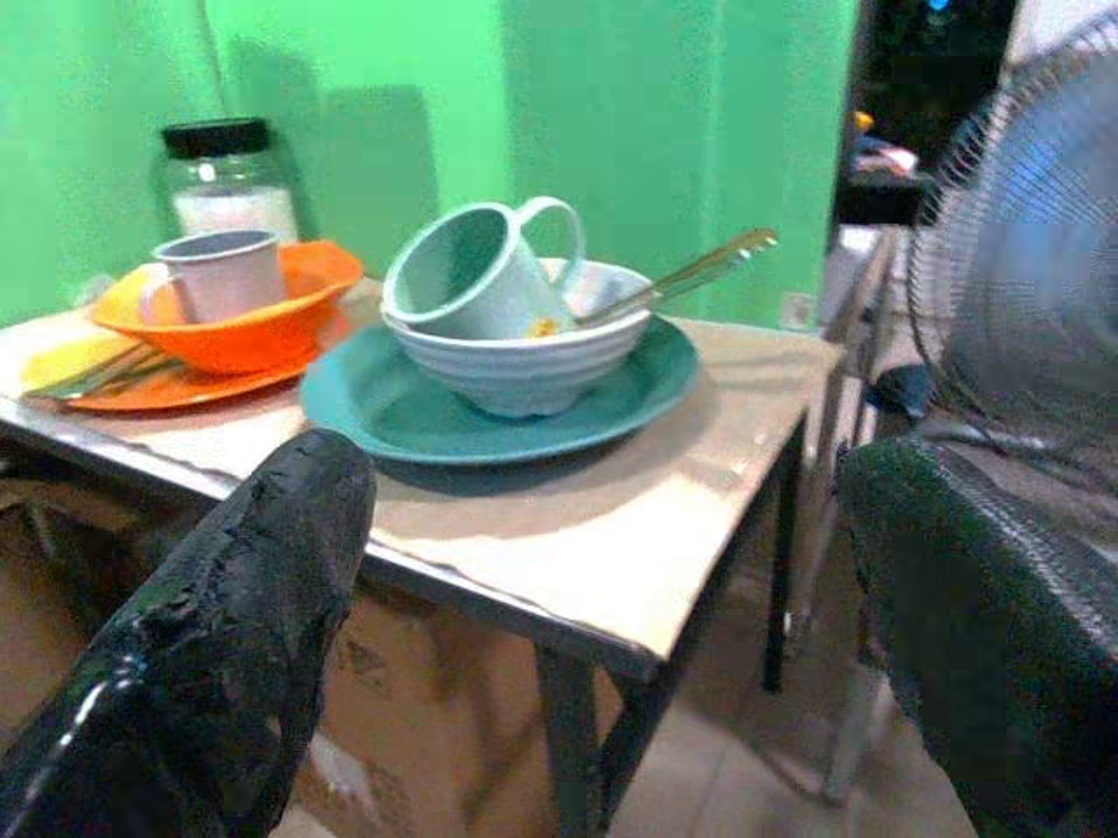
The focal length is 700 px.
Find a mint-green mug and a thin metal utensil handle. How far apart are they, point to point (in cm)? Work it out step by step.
Mint-green mug: at (472, 254), depth: about 39.0 cm
Thin metal utensil handle: at (759, 240), depth: about 34.7 cm
Gap in the image plane: about 14.7 cm
Depth gap = 39.0 - 34.7 = 4.3 cm
Distance = sqrt(gap in the image plane^2 + depth gap^2) = sqrt(14.7^2 + 4.3^2) = 15.3 cm
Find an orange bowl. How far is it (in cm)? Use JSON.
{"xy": [273, 336], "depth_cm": 43.7}
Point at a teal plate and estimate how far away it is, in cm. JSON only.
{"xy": [362, 391], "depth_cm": 41.1}
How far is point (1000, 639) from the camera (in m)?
0.066
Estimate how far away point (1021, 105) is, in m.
0.625
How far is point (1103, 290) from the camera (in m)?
0.601
